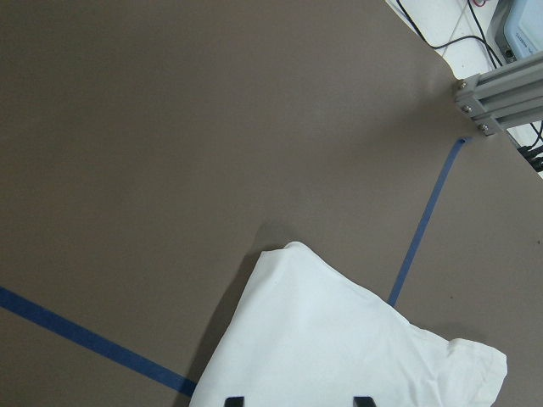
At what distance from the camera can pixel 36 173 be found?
248 millimetres

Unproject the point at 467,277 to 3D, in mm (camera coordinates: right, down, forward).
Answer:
(212, 78, 428)

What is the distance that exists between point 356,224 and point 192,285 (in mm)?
161

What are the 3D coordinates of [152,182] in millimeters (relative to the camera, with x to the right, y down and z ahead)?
(-85, -16, 281)

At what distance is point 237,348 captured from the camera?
29.0 centimetres

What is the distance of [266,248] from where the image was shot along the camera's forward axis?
320mm

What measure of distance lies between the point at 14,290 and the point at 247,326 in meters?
0.154

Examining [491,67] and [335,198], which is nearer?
[335,198]

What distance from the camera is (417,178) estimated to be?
40.4cm

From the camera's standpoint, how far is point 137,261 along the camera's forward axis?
0.272 metres

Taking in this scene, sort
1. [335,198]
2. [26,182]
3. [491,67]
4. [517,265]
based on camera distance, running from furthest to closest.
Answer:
[491,67]
[517,265]
[335,198]
[26,182]

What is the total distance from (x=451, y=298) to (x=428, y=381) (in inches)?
3.46

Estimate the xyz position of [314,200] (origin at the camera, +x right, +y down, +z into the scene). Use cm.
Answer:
(3.7, -0.5, 34.4)

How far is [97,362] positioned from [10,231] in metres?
0.099

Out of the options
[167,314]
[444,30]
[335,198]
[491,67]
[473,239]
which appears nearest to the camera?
[167,314]

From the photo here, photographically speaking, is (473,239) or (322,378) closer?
(322,378)

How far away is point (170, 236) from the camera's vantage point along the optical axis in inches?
11.17

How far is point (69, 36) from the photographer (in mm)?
263

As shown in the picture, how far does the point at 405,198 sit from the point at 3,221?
335mm

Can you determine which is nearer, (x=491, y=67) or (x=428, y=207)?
(x=428, y=207)

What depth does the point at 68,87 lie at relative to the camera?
0.854 feet

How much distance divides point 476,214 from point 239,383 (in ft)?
1.049

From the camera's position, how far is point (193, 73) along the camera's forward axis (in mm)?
302
